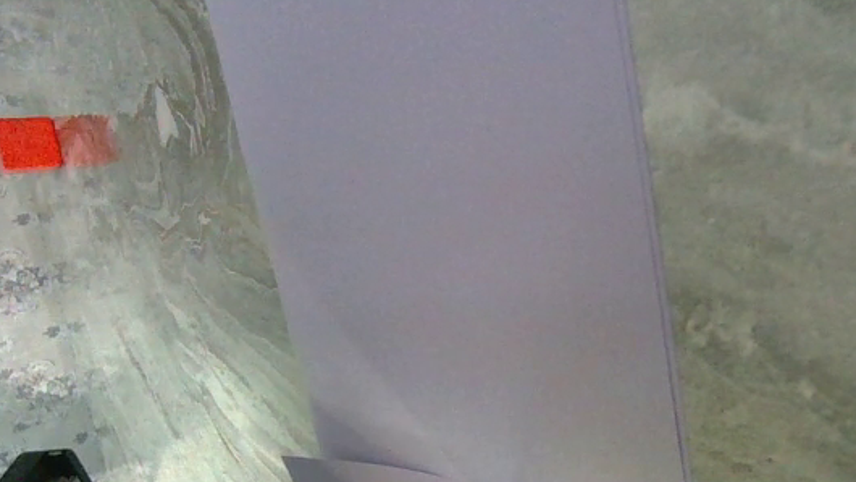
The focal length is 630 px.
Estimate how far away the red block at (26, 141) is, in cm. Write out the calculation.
Actual span ≈ 3.0 cm
Opposite edges: (26, 119), (28, 170)
Span in pixels = √((28 - 26)² + (170 - 119)²) = 51 px
Depth = focal length · actual span / span in pixels = 630 · 3.0 / 51 = 37.1 cm
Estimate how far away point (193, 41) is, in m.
0.159
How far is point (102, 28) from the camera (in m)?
0.231
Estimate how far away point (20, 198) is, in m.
0.616
